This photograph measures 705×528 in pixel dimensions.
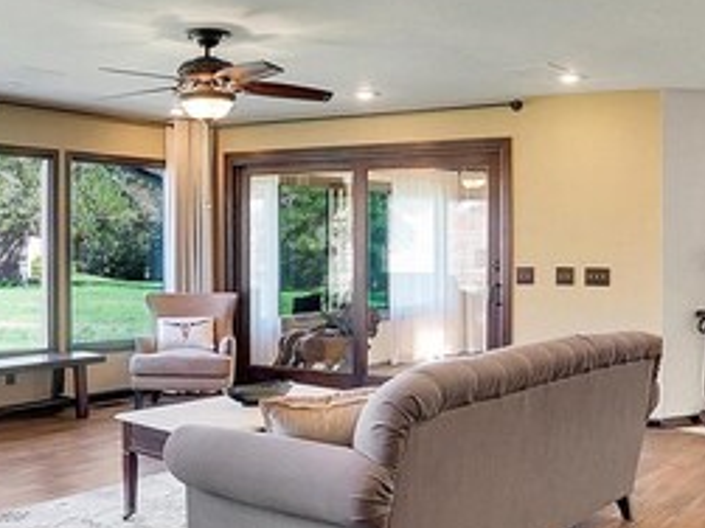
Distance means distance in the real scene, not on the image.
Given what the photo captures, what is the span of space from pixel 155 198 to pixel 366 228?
76.0 inches

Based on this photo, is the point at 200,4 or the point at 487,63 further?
the point at 487,63

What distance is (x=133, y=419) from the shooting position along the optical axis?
13.2ft

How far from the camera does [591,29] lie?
461 centimetres

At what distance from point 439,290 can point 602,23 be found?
342 centimetres

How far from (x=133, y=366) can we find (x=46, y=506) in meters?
2.40

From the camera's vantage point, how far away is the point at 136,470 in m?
4.11

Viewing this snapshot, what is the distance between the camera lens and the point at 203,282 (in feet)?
25.3

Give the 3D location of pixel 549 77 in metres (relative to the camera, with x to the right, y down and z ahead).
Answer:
(1.32, -1.26, 5.95)

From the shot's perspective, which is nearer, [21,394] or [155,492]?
[155,492]

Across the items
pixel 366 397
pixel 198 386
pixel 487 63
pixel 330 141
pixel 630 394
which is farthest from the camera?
pixel 330 141

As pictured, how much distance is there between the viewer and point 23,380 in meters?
6.68

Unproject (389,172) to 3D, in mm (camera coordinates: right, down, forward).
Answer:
(304, -784, 7548)

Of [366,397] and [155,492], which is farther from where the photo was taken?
[155,492]

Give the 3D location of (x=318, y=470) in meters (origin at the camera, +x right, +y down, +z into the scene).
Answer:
(-0.10, 0.62, 2.59)

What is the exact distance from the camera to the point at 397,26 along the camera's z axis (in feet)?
14.9

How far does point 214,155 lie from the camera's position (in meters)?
8.09

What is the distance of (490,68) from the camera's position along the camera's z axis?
5652mm

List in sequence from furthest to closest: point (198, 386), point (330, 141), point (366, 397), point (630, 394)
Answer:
point (330, 141) → point (198, 386) → point (630, 394) → point (366, 397)

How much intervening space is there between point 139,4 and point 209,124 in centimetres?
376

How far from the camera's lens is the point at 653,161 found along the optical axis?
20.8 ft

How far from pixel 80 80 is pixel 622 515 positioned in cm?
434

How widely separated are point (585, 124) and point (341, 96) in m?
1.85
